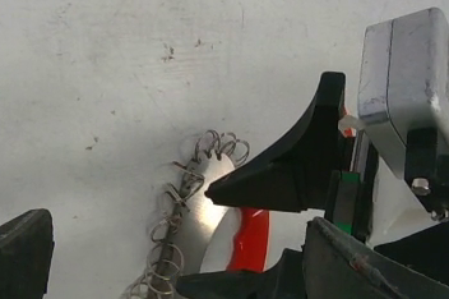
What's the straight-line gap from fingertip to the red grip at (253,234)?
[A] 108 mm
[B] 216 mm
B
